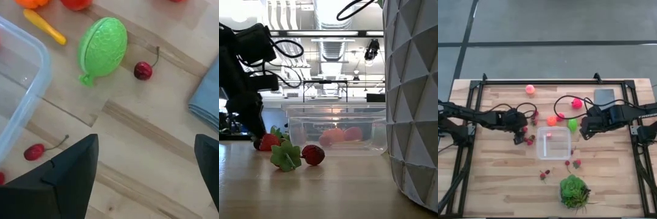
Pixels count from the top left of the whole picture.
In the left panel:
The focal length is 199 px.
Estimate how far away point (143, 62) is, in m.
0.241
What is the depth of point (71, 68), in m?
0.255
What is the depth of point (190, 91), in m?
0.259
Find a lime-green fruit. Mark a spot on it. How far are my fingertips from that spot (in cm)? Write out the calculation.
Where the fingertips would meet: pixel (153, 143), depth ~ 10.9 cm
Lime-green fruit: pixel (102, 42), depth ~ 21.4 cm
Ahead = object depth - fingertip depth = 21.4 - 10.9 = 10.5 cm
Right of the fingertips ~ -4.5 cm
Down from the fingertips ~ -9.0 cm
Straight-line distance = sqrt(ahead**2 + right**2 + down**2) = sqrt(10.5**2 + (-4.5)**2 + (-9.0)**2) = 14.5 cm
